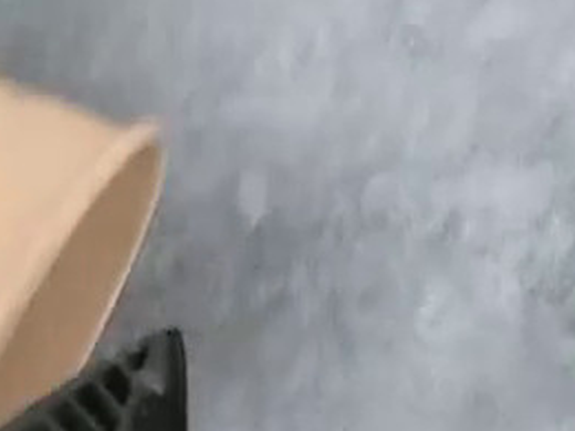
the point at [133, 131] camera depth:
6 in
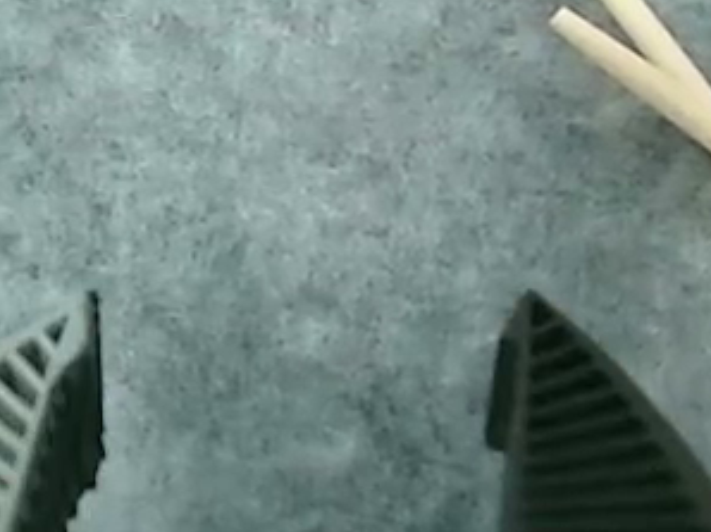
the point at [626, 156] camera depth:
6 in
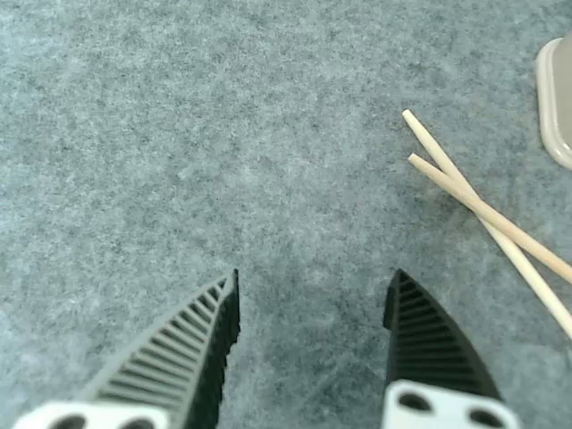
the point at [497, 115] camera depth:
7 in
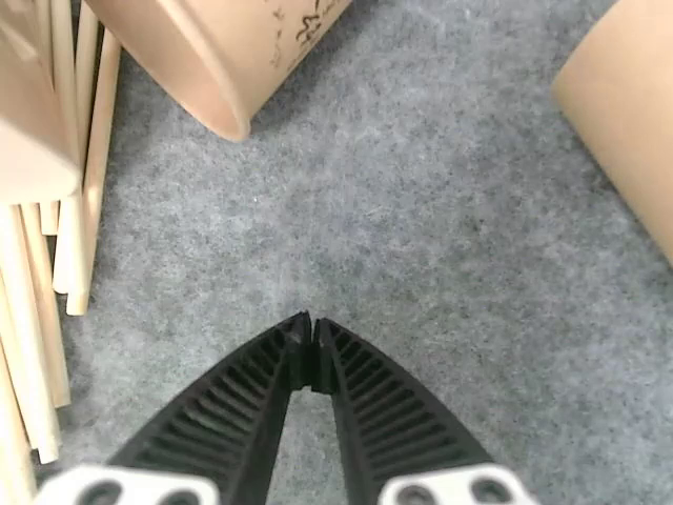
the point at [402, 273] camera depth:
6 in
